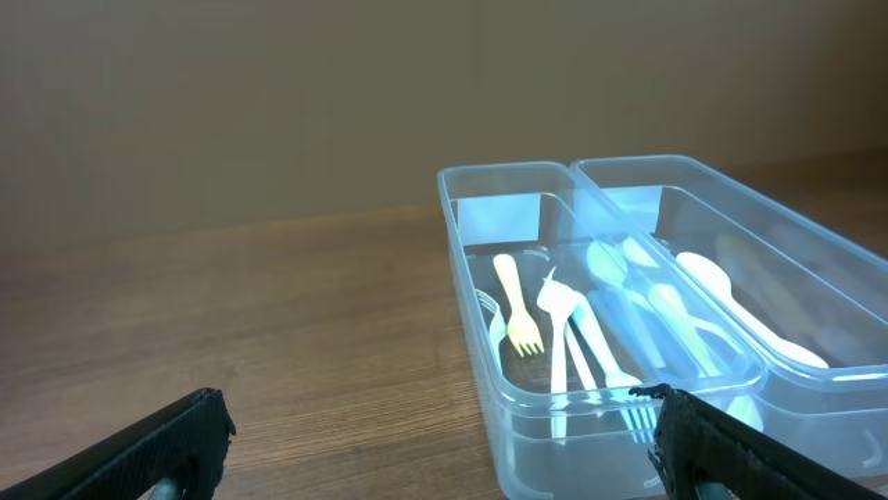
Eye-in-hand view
The container at x=529, y=213 is positioned to the gripper's right.
The forward distance from the fingertips along the tool axis to the container at x=529, y=213 is 39 cm.
